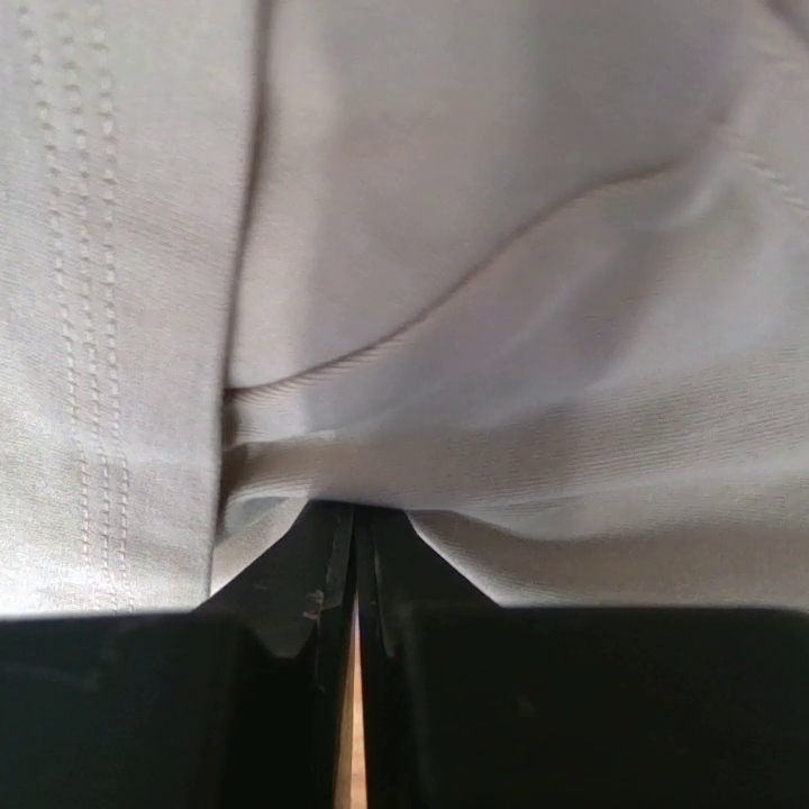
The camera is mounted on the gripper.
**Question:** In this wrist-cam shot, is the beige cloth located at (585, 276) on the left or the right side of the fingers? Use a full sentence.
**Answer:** Relative to the gripper, the beige cloth is on the right.

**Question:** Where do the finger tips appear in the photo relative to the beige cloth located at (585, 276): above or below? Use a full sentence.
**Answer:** The finger tips appear below the beige cloth located at (585, 276) in the photo.

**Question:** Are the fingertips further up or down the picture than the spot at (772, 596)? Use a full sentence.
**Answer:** In the picture, the fingertips appear further up.

